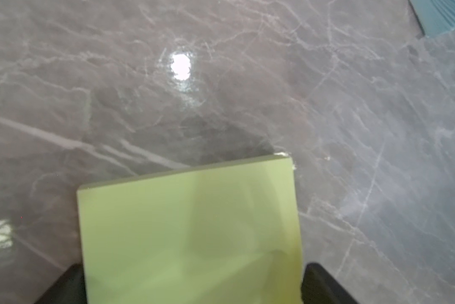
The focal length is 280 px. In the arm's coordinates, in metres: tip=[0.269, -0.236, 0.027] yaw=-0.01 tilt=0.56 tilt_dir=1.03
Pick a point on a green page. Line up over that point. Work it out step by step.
Green page: at (193, 245)
Where the gripper would land: (197, 279)
Offset right in the image ≈ -0.002 m
Offset up in the image ≈ 0.012 m
Image right, in the arm's axes = (cos(yaw), sin(yaw)) = (cos(-0.01), sin(-0.01)) = (1.000, -0.010)
Image up, in the arm's axes = (-sin(yaw), cos(yaw)) = (0.010, 1.000)
Move = offset right · image right + offset up · image up = -0.002 · (1.000, -0.010) + 0.012 · (0.010, 1.000) = (-0.002, 0.012) m
New position = tip + move = (0.269, -0.236) + (-0.002, 0.012) = (0.267, -0.224) m
Length of the move = √((-0.002)² + 0.012²) = 0.012 m
Already lined up (within 0.02 m)? 0.012 < 0.02, so yes
